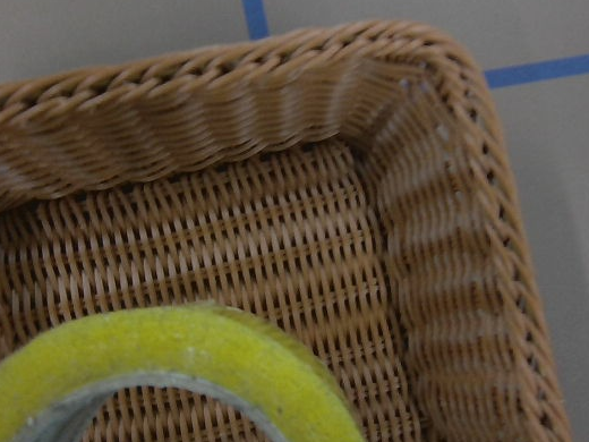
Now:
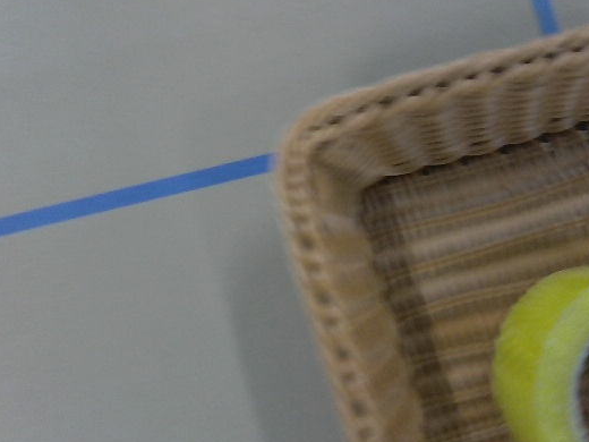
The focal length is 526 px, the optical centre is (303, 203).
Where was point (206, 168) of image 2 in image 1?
out of view
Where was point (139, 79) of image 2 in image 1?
out of view
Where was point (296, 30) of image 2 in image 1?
out of view
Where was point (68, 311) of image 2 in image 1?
out of view
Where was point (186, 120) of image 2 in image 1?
out of view
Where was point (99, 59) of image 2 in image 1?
out of view
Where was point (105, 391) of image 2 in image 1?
out of view
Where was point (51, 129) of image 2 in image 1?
out of view
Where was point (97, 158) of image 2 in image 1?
out of view
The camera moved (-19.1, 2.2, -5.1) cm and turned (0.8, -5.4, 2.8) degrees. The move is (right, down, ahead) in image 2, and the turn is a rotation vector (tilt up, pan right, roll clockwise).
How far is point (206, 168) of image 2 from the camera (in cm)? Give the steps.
Match in image 1: out of view, so can't triangulate
Depth ≈ 31.2 cm
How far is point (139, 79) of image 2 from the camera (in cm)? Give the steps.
Match in image 1: out of view, so can't triangulate
Depth ≈ 31.7 cm
